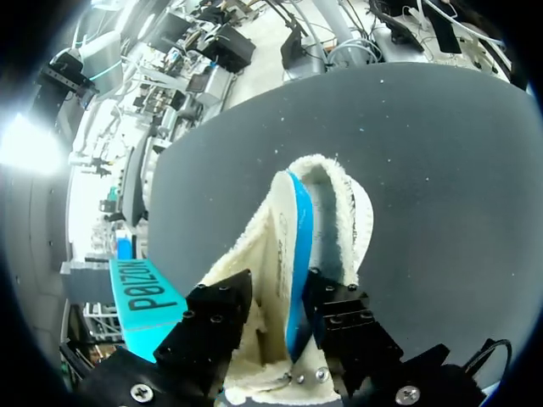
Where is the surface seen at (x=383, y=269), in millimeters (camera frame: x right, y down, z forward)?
(86, 49, 120)

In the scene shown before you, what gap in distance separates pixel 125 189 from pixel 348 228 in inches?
85.90

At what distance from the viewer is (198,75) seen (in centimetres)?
135.0

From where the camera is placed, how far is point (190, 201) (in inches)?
12.30

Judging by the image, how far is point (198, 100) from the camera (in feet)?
5.009

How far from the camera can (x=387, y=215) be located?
12.4cm

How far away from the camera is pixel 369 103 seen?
0.136 m

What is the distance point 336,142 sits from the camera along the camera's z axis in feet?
0.512

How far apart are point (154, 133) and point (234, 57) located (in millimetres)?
1299

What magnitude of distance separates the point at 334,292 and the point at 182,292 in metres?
0.350

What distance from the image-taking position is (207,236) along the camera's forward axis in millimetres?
264

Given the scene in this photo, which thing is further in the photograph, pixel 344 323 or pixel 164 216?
pixel 164 216

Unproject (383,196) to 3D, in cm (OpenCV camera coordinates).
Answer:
(8.7, -1.0, 12.7)

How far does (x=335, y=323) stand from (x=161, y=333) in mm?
299

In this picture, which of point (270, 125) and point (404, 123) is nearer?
point (404, 123)

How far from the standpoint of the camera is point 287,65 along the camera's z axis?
0.740 metres

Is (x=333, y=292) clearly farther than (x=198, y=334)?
Yes

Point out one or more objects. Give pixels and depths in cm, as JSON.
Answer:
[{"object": "blue-backed insole", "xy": [299, 245], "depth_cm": 8.7}, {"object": "shoe", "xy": [339, 203], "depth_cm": 10.4}]
